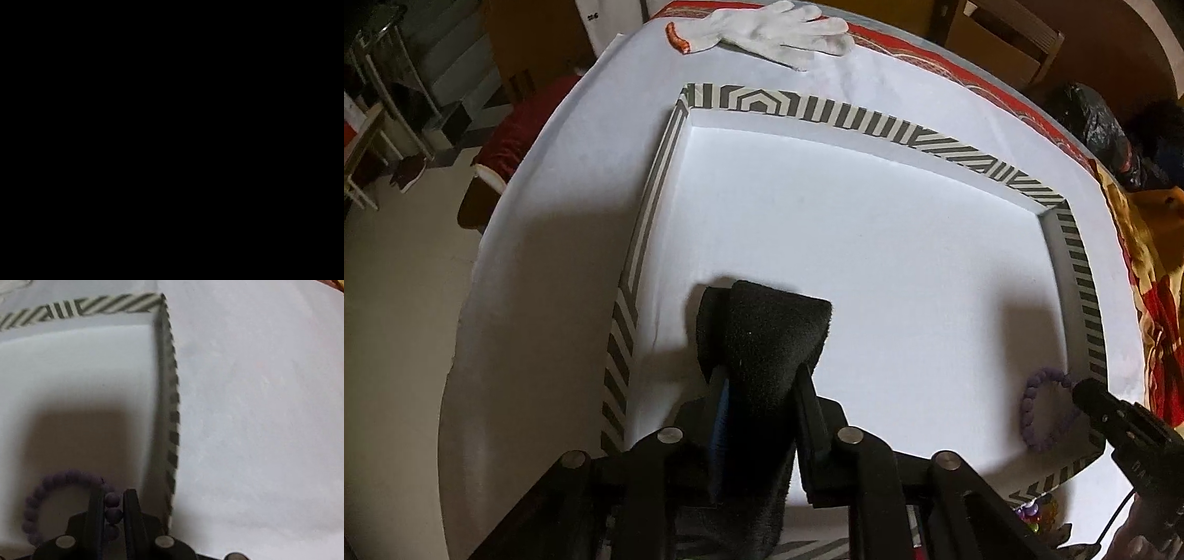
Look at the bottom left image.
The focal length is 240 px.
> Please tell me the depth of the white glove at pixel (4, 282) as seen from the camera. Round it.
29 cm.
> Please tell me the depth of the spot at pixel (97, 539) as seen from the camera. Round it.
7 cm.
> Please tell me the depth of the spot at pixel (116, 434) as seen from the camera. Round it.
16 cm.
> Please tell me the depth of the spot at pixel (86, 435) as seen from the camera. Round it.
16 cm.
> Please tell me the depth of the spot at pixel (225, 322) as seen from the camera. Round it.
23 cm.
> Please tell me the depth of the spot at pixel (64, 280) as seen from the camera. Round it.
28 cm.
